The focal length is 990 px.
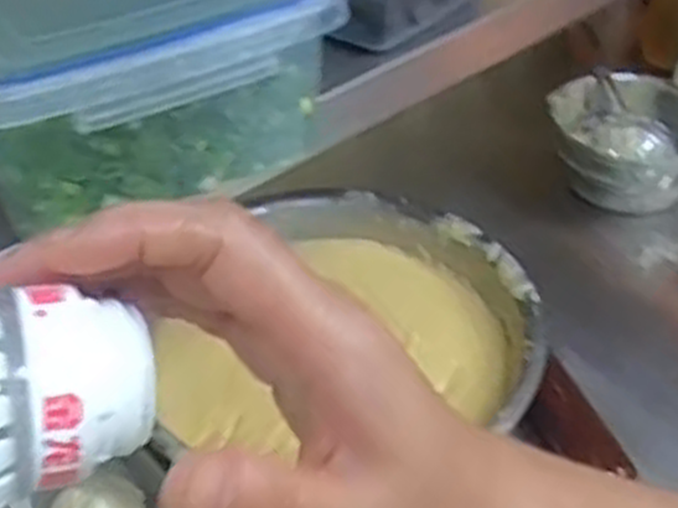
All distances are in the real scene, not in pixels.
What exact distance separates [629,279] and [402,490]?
73.9 cm

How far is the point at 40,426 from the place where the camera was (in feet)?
0.702

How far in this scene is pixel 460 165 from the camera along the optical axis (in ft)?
3.616

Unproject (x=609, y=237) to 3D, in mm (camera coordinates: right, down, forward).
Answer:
(256, -16, 955)

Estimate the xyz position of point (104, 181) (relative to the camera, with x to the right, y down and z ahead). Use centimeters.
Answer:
(-11.7, -3.6, 48.7)

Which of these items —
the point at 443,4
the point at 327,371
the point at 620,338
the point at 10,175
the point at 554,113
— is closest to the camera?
the point at 327,371

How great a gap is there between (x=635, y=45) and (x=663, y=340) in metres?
0.423

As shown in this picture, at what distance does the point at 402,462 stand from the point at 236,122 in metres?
0.308

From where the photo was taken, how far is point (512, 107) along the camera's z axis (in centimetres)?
110.3

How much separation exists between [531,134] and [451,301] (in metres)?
0.379

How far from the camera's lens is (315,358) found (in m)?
0.241

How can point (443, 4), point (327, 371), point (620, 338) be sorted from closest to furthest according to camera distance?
point (327, 371)
point (443, 4)
point (620, 338)

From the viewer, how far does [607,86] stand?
3.392 ft

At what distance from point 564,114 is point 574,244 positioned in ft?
0.500

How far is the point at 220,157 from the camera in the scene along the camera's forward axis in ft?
1.711

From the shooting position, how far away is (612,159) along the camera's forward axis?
3.041ft

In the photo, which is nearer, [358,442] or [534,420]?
[358,442]

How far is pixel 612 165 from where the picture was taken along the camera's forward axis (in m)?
0.934

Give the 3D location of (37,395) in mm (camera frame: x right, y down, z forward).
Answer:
(-66, 31, 214)

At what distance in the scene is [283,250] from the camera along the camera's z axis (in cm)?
23.9

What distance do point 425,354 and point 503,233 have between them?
0.798 ft

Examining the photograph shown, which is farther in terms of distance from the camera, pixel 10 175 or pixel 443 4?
pixel 443 4

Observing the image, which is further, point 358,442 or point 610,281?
point 610,281
